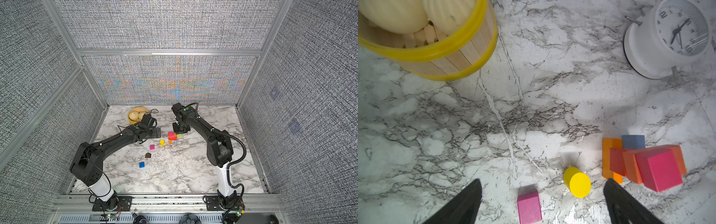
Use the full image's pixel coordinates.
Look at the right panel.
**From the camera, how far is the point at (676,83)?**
23.9 centimetres.

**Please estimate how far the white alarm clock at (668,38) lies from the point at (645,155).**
19.3 centimetres.

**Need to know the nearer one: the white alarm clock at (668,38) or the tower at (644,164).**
The tower.

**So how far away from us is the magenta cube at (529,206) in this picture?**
17.0 centimetres.

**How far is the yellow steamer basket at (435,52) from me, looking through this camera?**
13.9 centimetres.

